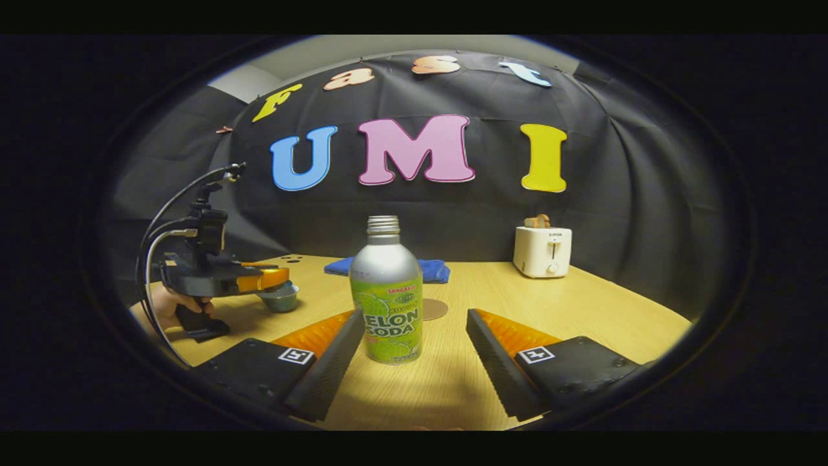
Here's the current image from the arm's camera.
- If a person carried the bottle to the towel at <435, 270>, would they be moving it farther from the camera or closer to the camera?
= farther
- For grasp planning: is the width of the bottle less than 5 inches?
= yes
